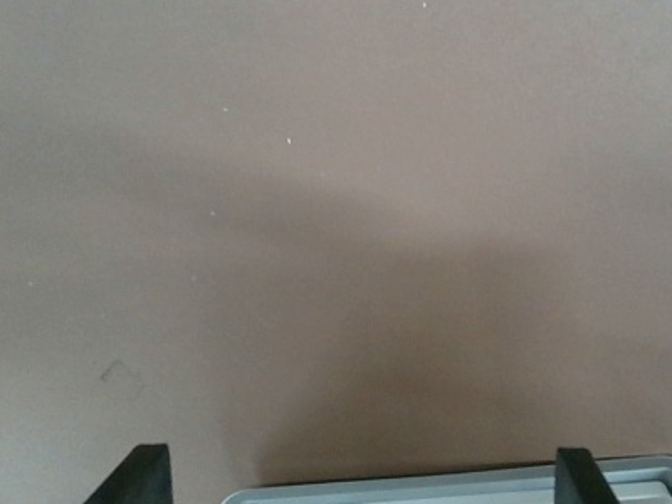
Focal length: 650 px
| far object the surface at (x=215, y=323) vs the surface at (x=461, y=9) | the surface at (x=215, y=323) |
| far object the surface at (x=441, y=63) vs the surface at (x=430, y=330) | the surface at (x=430, y=330) |
| viewer distance to the surface at (x=276, y=189) | 35.0cm |
| the surface at (x=493, y=199) depth estimate | 33.5cm |
| Euclidean the surface at (x=215, y=323)–the surface at (x=452, y=237) | 14.6cm |
| d(the surface at (x=493, y=199), the surface at (x=461, y=9)) | 9.6cm |
| direct distance the surface at (x=276, y=189)–the surface at (x=430, y=330) | 11.7cm |
| lens-to-surface at (x=452, y=237) distance | 34.6cm |
